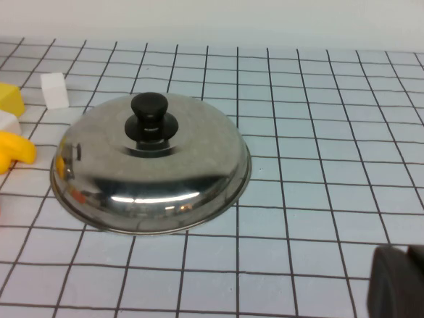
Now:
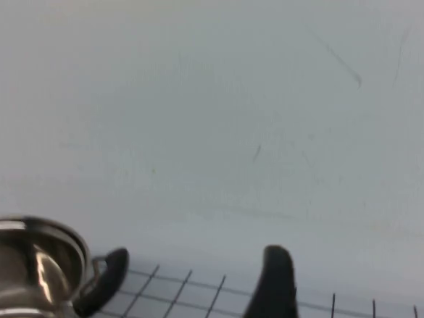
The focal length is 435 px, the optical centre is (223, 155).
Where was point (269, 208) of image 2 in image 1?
out of view
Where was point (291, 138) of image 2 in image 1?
out of view
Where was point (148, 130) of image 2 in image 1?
out of view
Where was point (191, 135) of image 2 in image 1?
out of view
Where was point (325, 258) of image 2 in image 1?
out of view
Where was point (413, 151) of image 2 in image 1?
out of view
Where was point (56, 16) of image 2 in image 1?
out of view
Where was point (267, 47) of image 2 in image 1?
out of view
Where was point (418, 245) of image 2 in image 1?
out of view
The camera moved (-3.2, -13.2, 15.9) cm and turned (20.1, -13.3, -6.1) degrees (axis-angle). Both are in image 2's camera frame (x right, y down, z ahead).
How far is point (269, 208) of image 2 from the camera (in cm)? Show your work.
Same point in image 1: out of view, so can't triangulate
Depth ≈ 53.6 cm
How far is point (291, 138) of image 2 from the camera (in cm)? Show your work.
Same point in image 1: out of view, so can't triangulate
Depth ≈ 49.9 cm
